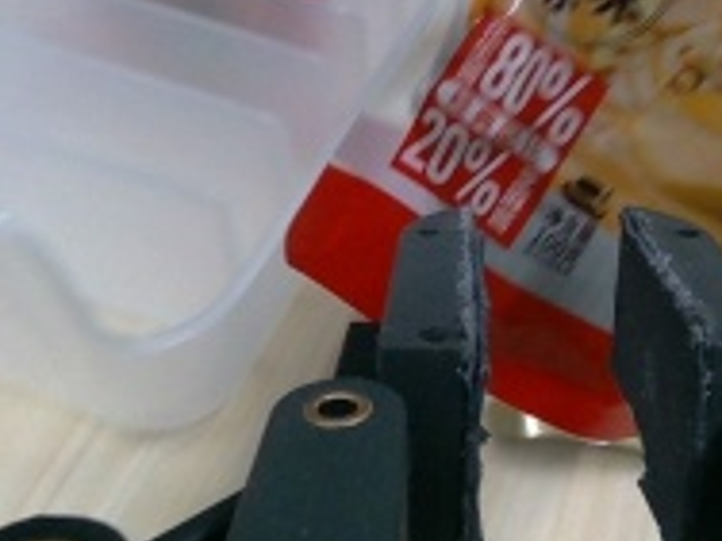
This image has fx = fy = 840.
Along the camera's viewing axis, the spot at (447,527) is 8.0 centimetres out.
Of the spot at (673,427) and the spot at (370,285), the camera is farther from the spot at (370,285).
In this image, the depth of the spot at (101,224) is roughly 20.9 centimetres.
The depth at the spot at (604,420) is 14.4 centimetres.
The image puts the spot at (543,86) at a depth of 14.0 centimetres.
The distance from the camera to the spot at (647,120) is 13.6 centimetres.
